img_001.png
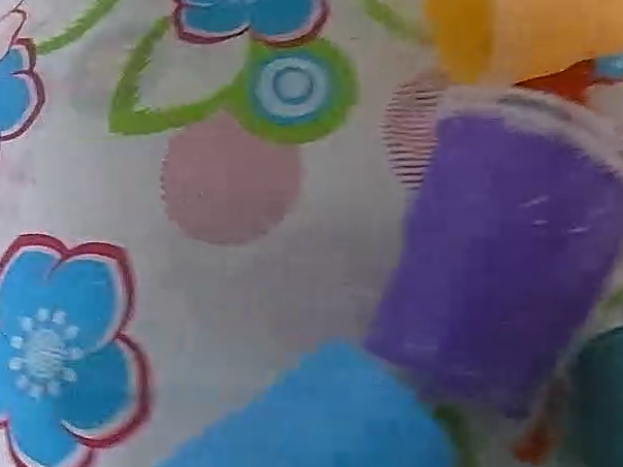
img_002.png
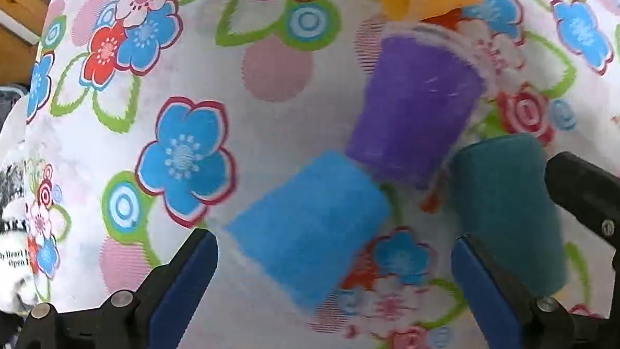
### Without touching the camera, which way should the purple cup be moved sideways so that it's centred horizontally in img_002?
left

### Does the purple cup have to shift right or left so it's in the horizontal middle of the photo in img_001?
left

